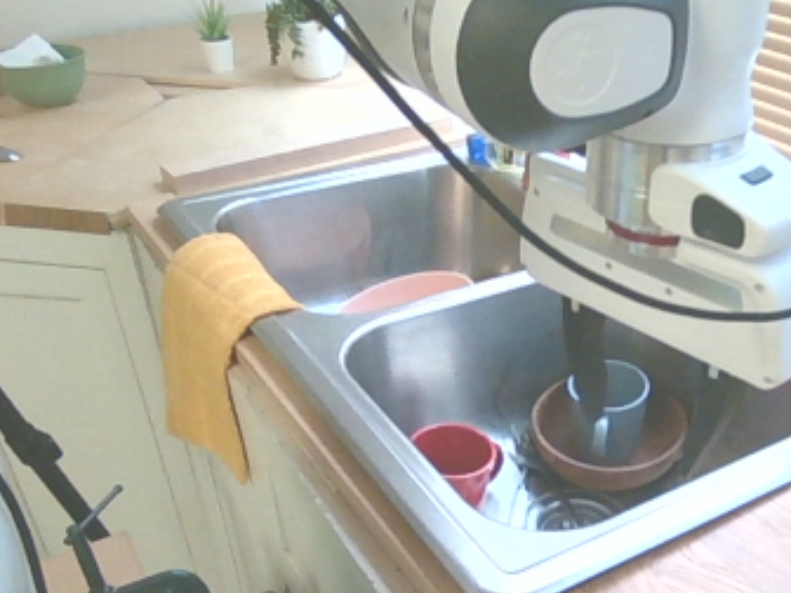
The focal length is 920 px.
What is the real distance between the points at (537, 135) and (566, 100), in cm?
2.1
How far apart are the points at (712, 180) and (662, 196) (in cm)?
2.5
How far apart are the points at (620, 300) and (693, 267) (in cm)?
5.7
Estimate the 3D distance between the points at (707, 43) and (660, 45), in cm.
3.6
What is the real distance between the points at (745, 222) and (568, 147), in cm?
14.0
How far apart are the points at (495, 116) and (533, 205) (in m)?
0.163
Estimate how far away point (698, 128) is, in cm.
43.5
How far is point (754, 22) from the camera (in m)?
0.417
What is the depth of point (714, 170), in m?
0.443
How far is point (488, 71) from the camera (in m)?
0.370
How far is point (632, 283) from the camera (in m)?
0.520
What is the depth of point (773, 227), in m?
0.426
